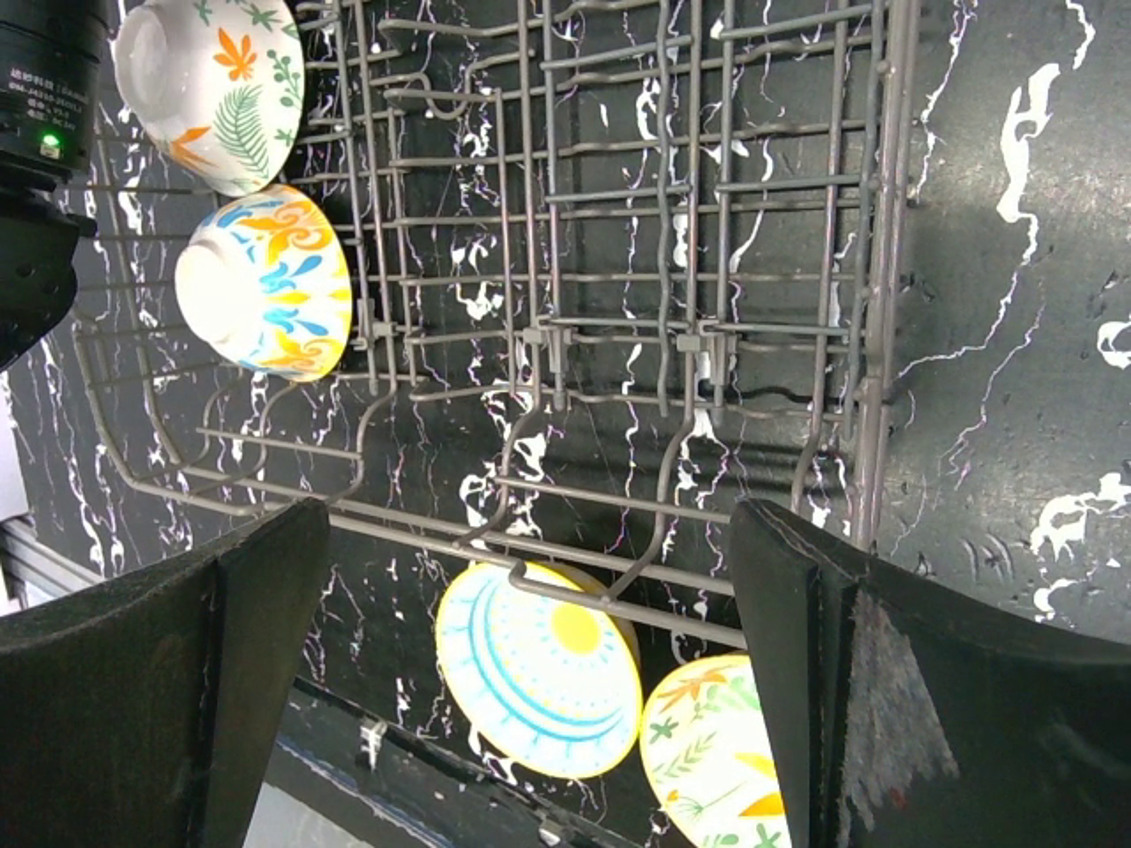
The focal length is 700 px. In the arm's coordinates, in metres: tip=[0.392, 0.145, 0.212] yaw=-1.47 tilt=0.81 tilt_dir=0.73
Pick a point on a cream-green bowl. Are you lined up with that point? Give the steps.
Cream-green bowl: at (214, 90)
Going straight down, the gripper lands at: (765, 376)
Error right in the picture ≈ -0.279 m
Error up in the picture ≈ 0.134 m
Picture right, in the arm's axes = (cos(yaw), sin(yaw)) = (cos(-1.47), sin(-1.47)) = (0.101, -0.995)
Picture up, in the arm's axes = (-sin(yaw), cos(yaw)) = (0.995, 0.101)
Move = error right * picture right + error up * picture up = -0.279 * (0.101, -0.995) + 0.134 * (0.995, 0.101) = (0.105, 0.291) m
Goal = tip + move = (0.392, 0.145) + (0.105, 0.291) = (0.497, 0.436) m
Distance to move = sqrt(0.105^2 + 0.291^2) = 0.309 m
Lined up (within 0.02 m)? 0.309 >= 0.02, so no
